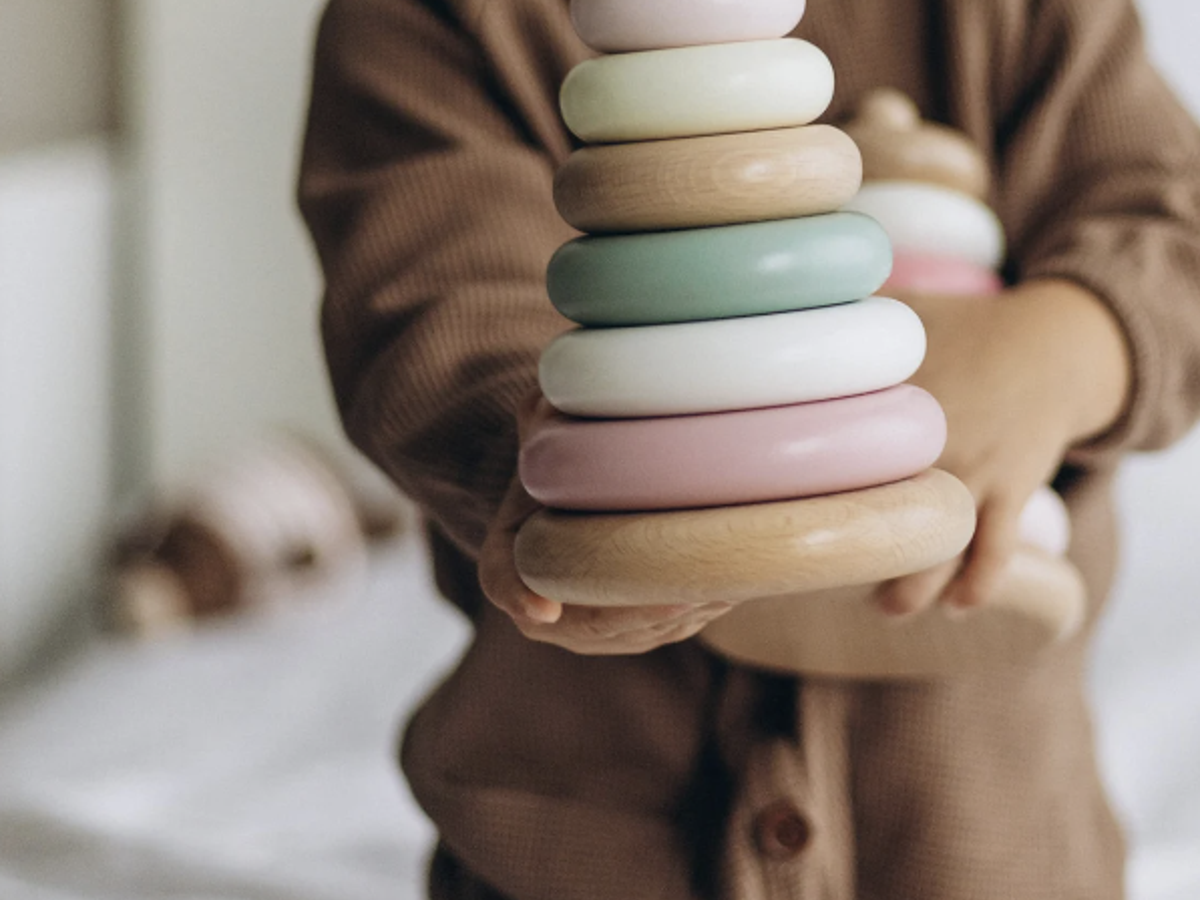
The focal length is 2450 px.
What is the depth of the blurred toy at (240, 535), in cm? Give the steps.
Endpoints: (113, 627), (368, 465)
Real size ≈ 21.6 cm
Size in pixels = √((368 − 113)² + (627 − 465)²) = 302 px
Distance = focal length × real size ÷ size in pixels = 2450 × 21.6 ÷ 302 = 175.2 cm
